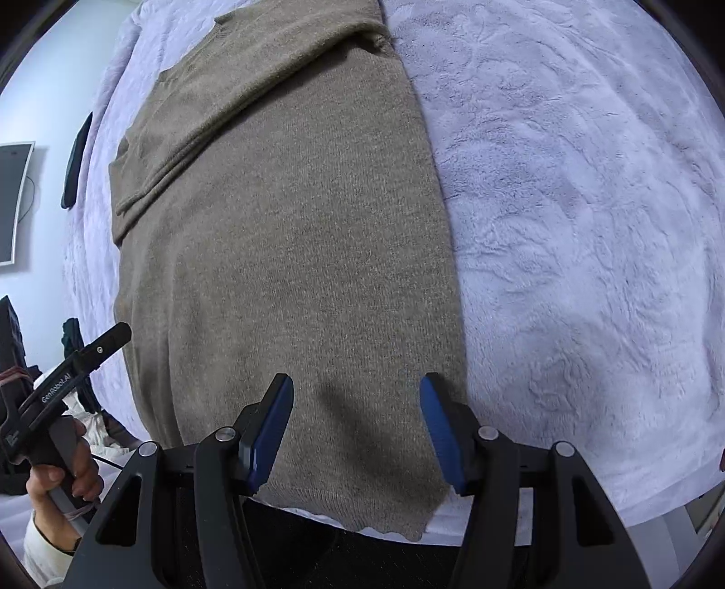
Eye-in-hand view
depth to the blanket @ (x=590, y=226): 81 millimeters
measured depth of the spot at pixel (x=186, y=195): 190 millimeters
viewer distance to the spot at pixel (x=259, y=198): 155 millimeters
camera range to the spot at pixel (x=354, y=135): 126 millimeters
